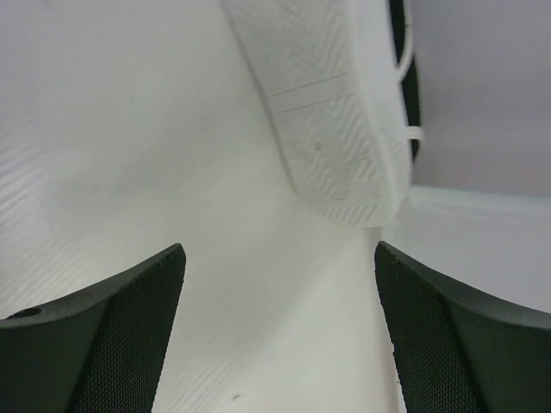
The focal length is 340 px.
How far would my fingertips travel in a straight line to get to the white sneaker located at (320, 55)? Report lengths in meters. A rough figure will do. Reply in plain English. Something like 0.11 meters.
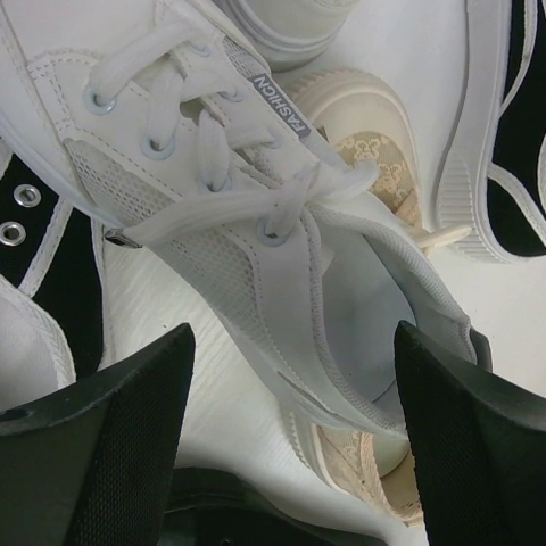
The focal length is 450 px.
How far would my fingertips travel in a straight line to get to the white sneaker located at (141, 107)? Report lengths in meters. A rough figure will do. Reply in plain English. Something like 0.08 meters.
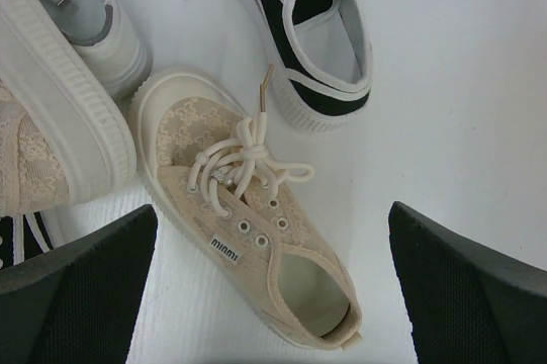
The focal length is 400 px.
How far would my fingertips travel in a straight line to get to the beige shoe located at (212, 176)? Report lengths in meters. A rough figure will do. Reply in plain English. Something like 0.13 meters.
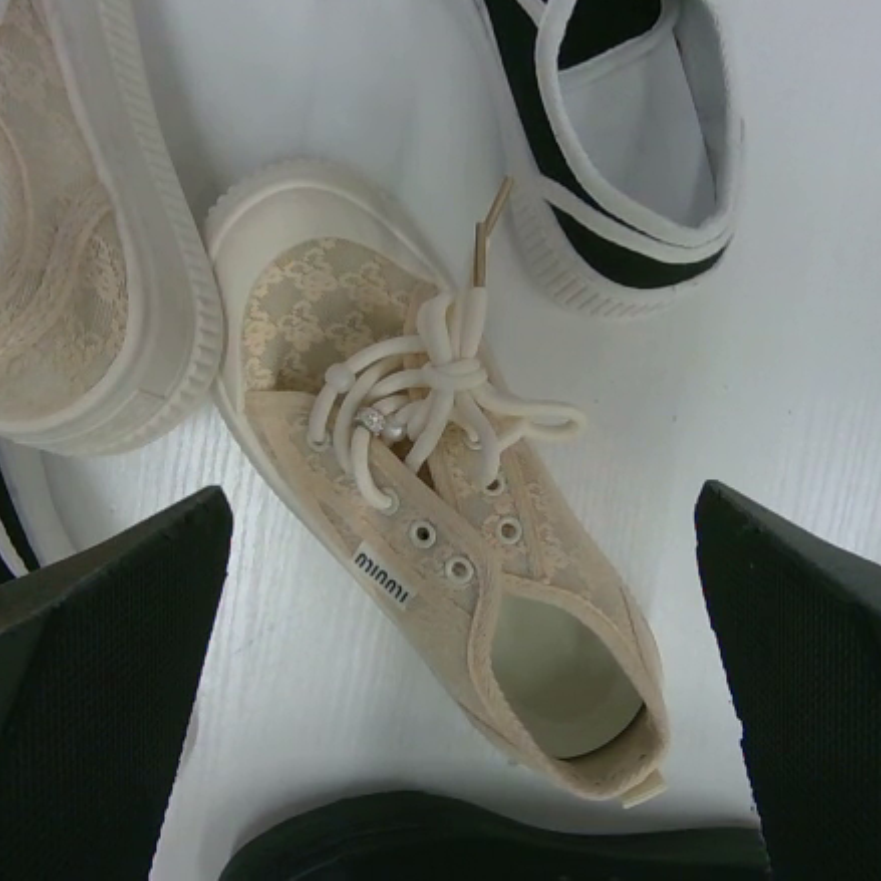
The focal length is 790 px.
How far would my fingertips travel in a straight line to get to the beige shoe located at (362, 400)? Report lengths in meters. A rough figure will do. Reply in plain English. Something like 0.11 meters.
